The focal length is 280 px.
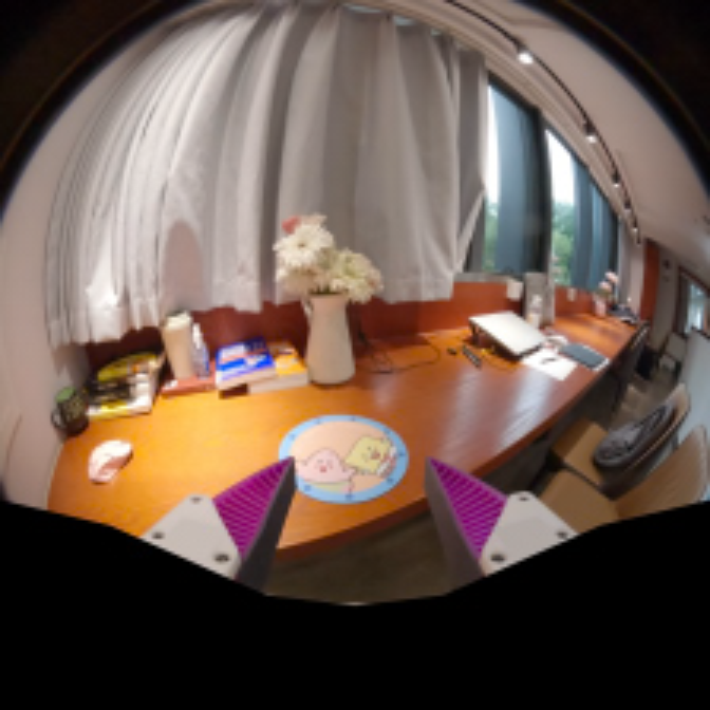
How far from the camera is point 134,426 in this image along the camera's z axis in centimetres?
44.6

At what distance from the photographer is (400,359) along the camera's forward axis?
0.815 meters

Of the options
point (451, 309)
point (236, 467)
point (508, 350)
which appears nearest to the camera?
point (236, 467)

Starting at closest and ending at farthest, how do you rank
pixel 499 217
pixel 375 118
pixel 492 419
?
pixel 492 419 → pixel 375 118 → pixel 499 217

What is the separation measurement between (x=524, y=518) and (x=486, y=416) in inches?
20.64

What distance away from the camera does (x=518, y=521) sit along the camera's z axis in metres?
0.075

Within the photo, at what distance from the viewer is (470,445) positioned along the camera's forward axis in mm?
464

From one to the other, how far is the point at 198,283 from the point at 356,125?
0.657 m

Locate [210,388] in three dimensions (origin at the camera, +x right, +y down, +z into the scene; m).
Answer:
(-0.353, 0.083, 0.608)

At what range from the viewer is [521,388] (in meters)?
0.655

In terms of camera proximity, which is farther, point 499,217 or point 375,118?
point 499,217

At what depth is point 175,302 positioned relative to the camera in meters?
0.557

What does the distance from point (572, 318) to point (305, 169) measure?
6.172 feet

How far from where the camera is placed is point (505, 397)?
0.615m

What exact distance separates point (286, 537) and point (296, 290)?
0.460 m

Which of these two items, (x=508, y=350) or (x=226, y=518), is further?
(x=508, y=350)

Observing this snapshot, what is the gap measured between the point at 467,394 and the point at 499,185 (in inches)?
45.72

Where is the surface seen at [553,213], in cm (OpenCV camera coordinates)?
(118.9, -84.4, 117.3)

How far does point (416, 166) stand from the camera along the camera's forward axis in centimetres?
67.0

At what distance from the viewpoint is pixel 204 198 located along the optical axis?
0.505m

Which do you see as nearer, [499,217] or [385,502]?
[385,502]

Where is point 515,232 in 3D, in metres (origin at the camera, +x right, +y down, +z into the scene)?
(0.873, -0.663, 1.227)

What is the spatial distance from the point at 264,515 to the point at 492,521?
0.089m
